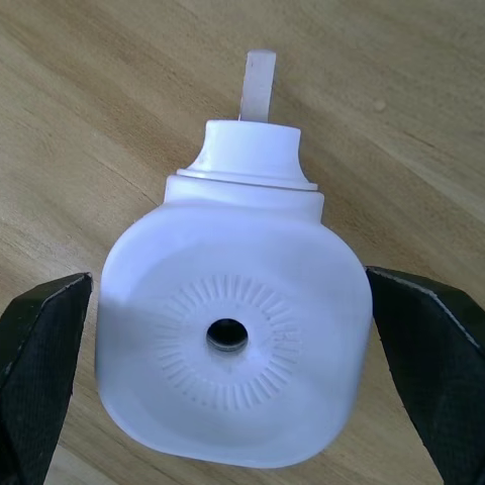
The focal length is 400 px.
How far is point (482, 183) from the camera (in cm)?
11.0
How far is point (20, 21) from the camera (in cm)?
11.2
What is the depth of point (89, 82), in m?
0.114
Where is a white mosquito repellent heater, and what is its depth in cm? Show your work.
Location: (236, 302)
Endpoints: (207, 460), (267, 122)
Size in the image = √((267 − 207)² + (460 − 122)²) = 343 px
Actual size ≈ 7.6 cm
Depth = focal length × actual size ÷ size in the image = 400 × 7.6 ÷ 343 = 8.9 cm
